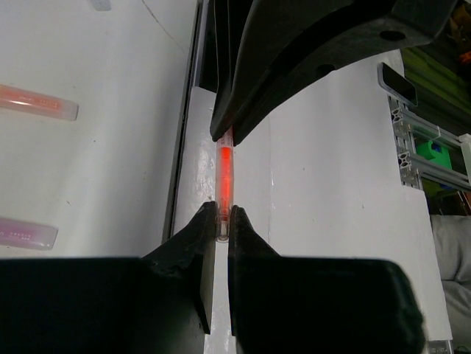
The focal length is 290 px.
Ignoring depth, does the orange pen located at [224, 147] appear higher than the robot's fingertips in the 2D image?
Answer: yes
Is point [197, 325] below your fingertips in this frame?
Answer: yes
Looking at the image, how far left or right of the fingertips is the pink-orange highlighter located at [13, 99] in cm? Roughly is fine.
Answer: left by 24
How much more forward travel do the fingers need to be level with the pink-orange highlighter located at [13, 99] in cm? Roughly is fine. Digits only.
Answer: 18
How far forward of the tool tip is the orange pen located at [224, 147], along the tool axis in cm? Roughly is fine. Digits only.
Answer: 4
